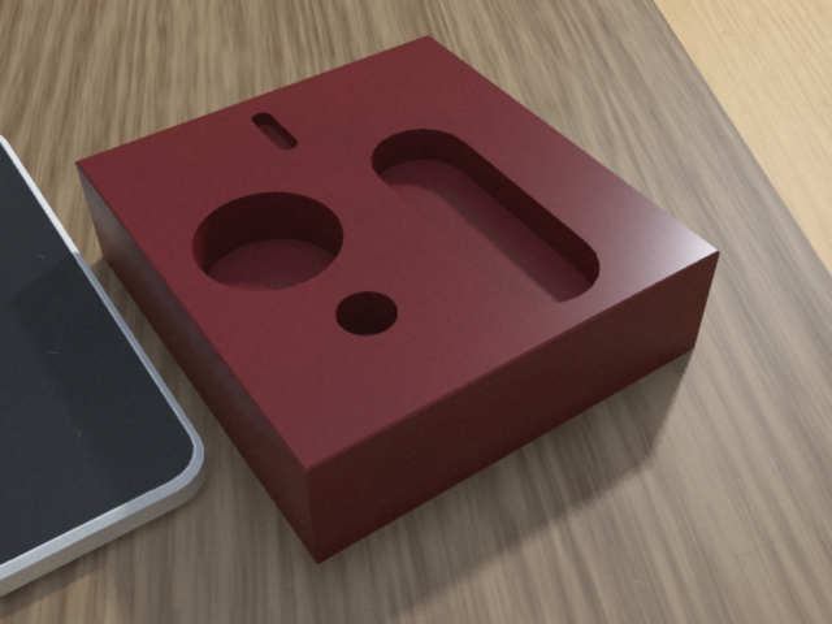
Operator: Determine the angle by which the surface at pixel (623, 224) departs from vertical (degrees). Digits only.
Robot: 90
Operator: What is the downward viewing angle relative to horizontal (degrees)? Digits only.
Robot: 45
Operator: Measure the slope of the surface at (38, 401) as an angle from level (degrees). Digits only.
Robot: 0
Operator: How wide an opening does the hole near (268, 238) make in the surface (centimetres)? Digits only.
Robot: 3.4
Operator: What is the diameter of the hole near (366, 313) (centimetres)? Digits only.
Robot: 1.3
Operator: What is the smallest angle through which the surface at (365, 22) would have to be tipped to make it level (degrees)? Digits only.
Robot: 0
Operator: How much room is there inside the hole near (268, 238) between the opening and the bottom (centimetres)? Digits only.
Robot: 1.5
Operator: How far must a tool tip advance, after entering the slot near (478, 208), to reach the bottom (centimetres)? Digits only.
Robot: 1.0
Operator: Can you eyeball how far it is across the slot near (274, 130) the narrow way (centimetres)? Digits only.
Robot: 0.5
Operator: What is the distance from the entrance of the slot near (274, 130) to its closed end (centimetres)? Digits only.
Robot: 0.4
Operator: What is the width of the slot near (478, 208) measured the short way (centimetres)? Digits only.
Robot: 2.5
